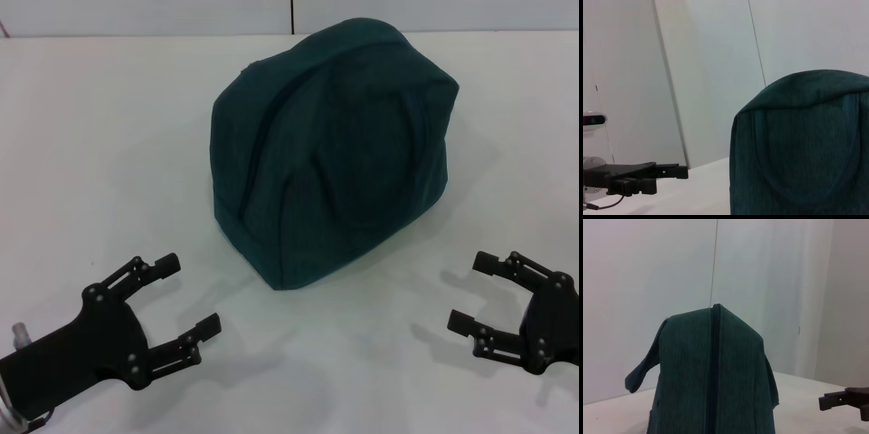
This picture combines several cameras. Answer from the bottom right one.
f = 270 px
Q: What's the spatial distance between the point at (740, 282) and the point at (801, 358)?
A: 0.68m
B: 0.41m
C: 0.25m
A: A
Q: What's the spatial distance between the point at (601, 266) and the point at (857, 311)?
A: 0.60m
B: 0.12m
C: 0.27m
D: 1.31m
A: D
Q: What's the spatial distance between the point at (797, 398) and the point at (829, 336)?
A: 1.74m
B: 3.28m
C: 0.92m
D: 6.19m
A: C
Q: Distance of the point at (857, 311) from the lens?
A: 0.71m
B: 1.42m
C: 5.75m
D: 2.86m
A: B
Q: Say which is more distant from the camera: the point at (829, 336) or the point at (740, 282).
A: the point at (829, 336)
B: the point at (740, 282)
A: A
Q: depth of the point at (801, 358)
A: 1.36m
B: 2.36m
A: A
